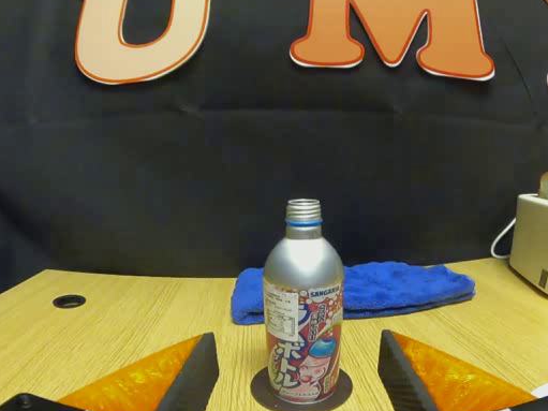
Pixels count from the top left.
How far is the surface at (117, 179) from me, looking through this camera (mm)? Roughly 522 millimetres.
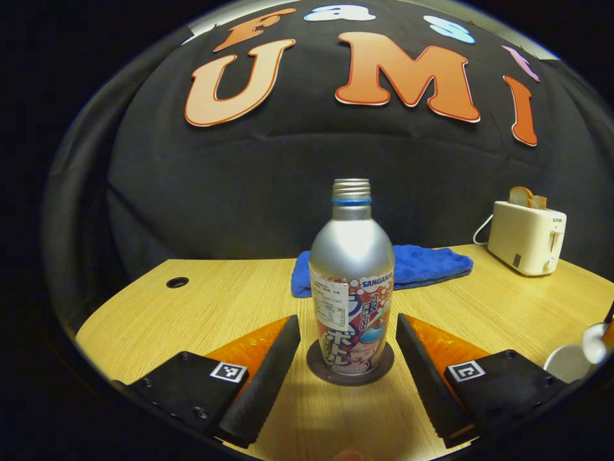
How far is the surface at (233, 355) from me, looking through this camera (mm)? Roughly 90 millimetres.
